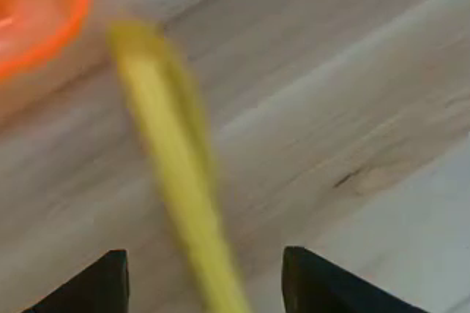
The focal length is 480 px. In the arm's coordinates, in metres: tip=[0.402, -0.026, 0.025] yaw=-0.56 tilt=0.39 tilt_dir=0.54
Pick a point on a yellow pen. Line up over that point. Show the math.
Yellow pen: pixel (186, 199)
Going straight down, the gripper lands at: (186, 255)
Gap right in the image ≈ -0.001 m
Gap up in the image ≈ 0.016 m
Image right, in the arm's axes = (cos(yaw), sin(yaw)) = (cos(-0.56), sin(-0.56)) = (0.847, -0.531)
Image up, in the arm's axes = (-sin(yaw), cos(yaw)) = (0.531, 0.847)
Move = gap right * image right + gap up * image up = -0.001 * (0.847, -0.531) + 0.016 * (0.531, 0.847) = (0.008, 0.014) m
New position = tip + move = (0.402, -0.026) + (0.008, 0.014) = (0.410, -0.012) m
Distance to move = sqrt(0.008^2 + 0.014^2) = 0.016 m
Lined up to begin with (within 0.02 m)? 0.016 < 0.02, so yes
